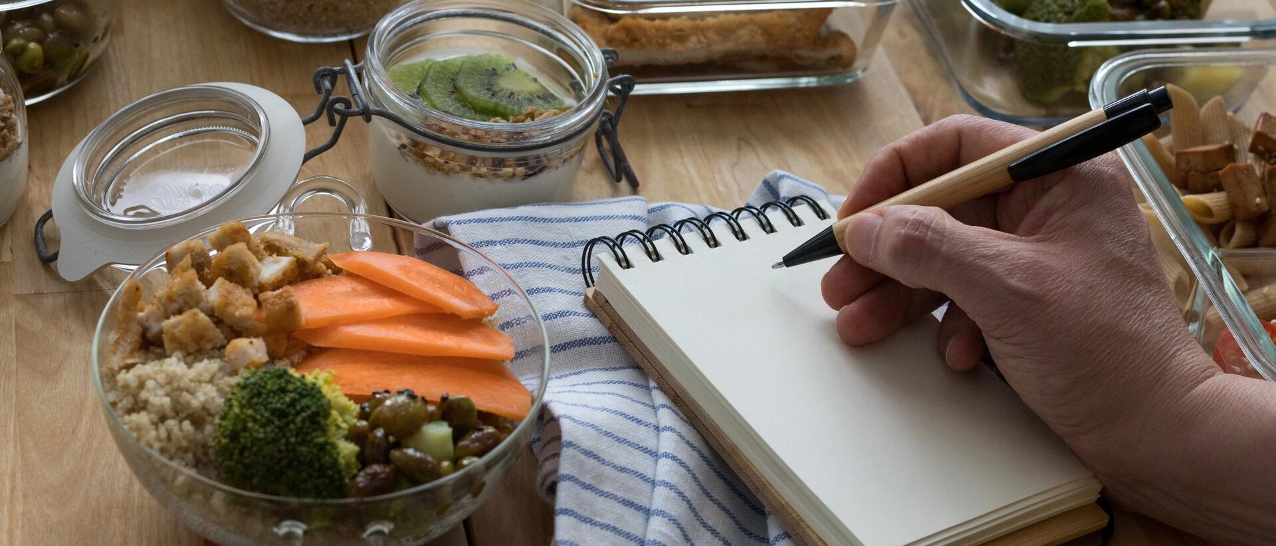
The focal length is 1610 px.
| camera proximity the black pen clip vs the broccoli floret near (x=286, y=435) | broccoli floret |
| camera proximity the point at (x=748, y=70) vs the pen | pen |
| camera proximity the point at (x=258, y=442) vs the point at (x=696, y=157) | point at (x=258, y=442) |
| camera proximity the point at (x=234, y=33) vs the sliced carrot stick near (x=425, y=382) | sliced carrot stick near (x=425, y=382) |
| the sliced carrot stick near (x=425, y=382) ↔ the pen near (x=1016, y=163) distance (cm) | 21.6 |
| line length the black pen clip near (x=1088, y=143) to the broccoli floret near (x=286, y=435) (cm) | 28.3 |
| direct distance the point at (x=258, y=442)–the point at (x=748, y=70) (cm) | 37.6 |
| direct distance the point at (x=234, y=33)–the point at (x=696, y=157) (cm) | 21.9 |
